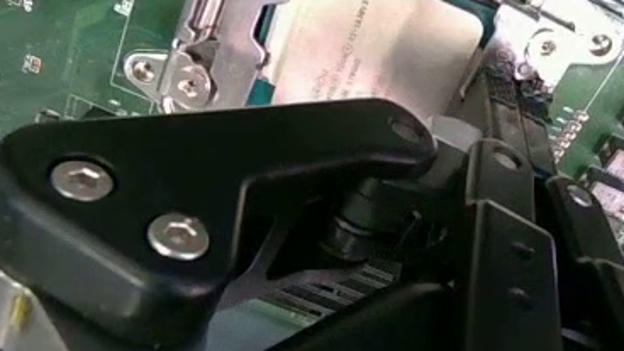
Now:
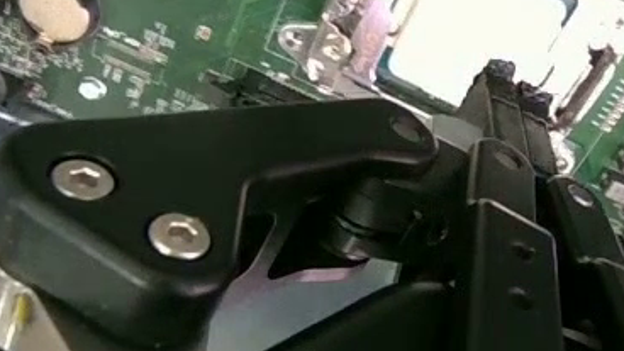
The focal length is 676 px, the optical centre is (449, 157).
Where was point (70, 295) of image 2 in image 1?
on the gripper
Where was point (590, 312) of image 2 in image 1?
on the gripper
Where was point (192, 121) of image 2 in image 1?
on the gripper
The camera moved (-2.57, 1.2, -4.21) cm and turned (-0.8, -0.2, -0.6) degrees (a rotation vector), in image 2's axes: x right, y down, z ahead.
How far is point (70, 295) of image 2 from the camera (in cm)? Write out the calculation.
Same point in image 1: it moves with the camera, so can't triangulate
Depth by eye: about 6.9 cm
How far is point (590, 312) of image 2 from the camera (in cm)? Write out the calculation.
Same point in image 1: it moves with the camera, so can't triangulate
Depth by eye: about 9.6 cm
